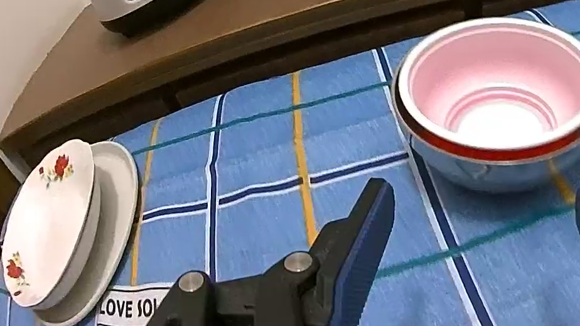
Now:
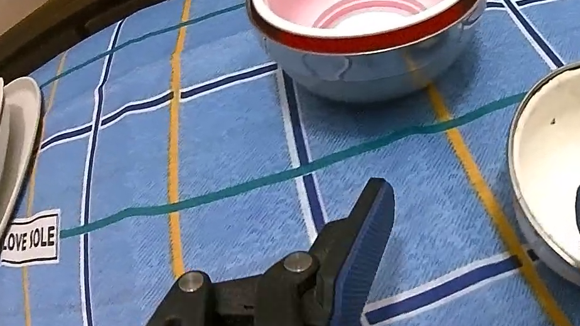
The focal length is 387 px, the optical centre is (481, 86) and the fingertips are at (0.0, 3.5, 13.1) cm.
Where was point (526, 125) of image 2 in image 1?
out of view
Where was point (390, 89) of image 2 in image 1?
[530, 183]
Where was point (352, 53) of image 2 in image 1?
[510, 161]
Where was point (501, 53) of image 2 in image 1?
out of view
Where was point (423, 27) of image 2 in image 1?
[569, 137]
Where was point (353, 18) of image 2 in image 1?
[478, 110]
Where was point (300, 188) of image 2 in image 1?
[452, 268]
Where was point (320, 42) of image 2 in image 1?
[480, 151]
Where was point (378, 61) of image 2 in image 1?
[528, 166]
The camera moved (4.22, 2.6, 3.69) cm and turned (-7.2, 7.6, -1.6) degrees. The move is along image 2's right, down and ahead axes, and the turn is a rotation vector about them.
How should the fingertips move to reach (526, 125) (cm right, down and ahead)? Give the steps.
In image 1: out of view, so can't triangulate
Estimated depth ≈ 15.5 cm
Right of the camera = (x - centre x) × depth / focal length = (526 - 481) × 15.5 / 387 = 1.8 cm
Down from the camera = (y - centre y) × depth / focal length = (125 - 86) × 15.5 / 387 = 1.6 cm
Offset = (right, down, depth) - fingertips = (1.8, 1.6, 15.5) - (0.0, 3.5, 13.1) = (1.8, -1.9, 2.4) cm
Would the fingertips close on that exact spot? no
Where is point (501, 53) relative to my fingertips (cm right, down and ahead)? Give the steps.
In image 1: out of view, so can't triangulate
Estimated depth ≈ 24.0 cm
Right of the camera = (x - centre x) × depth / focal length = (501 - 481) × 24.0 / 387 = 1.2 cm
Down from the camera = (y - centre y) × depth / focal length = (53 - 86) × 24.0 / 387 = -2.0 cm
Offset = (right, down, depth) - fingertips = (1.2, -2.0, 24.0) - (0.0, 3.5, 13.1) = (1.2, -5.5, 10.9) cm
Would the fingertips close on that exact spot? no
